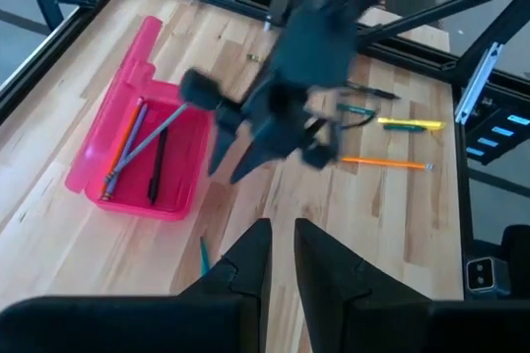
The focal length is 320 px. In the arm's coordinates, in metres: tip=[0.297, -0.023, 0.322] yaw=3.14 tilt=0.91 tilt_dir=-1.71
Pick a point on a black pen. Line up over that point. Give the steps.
Black pen: pixel (153, 188)
Going straight down, the gripper lands at: (219, 335)
Offset right in the image: about -0.107 m
Offset up in the image: about 0.188 m
Image right, in the arm's axes = (cos(yaw), sin(yaw)) = (cos(3.14), sin(3.14)) = (-1.000, 0.002)
Image up, in the arm's axes = (-sin(yaw), cos(yaw)) = (-0.002, -1.000)
Move = offset right * image right + offset up * image up = -0.107 * (-1.000, 0.002) + 0.188 * (-0.002, -1.000) = (0.107, -0.188) m
Goal = tip + move = (0.297, -0.023) + (0.107, -0.188) = (0.404, -0.211) m
Length of the move = sqrt(0.107^2 + (-0.188)^2) = 0.216 m
Lined up before moving (within 0.02 m)? 0.216 >= 0.02, so no
